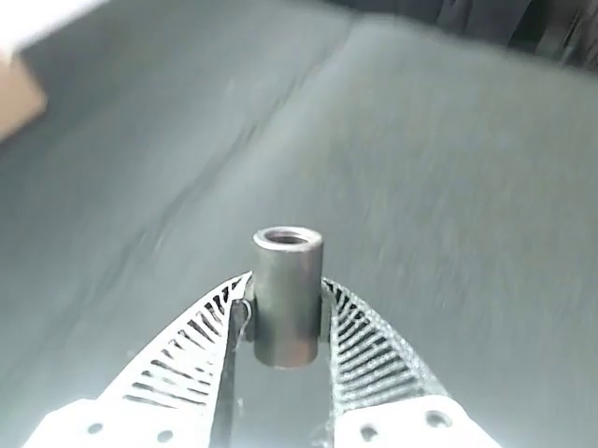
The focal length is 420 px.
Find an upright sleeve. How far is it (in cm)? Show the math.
Pixel: (288, 318)
Endpoints: (282, 367), (290, 226)
Size in pixels = sqrt((290 - 282)**2 + (367 - 226)**2) = 141 px
Physical size ~ 4.1 cm
Depth = focal length * physical size / size in pixels = 420 * 4.1 / 141 = 12.2 cm
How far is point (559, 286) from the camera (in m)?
0.275
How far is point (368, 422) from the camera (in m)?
0.076
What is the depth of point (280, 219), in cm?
31.0
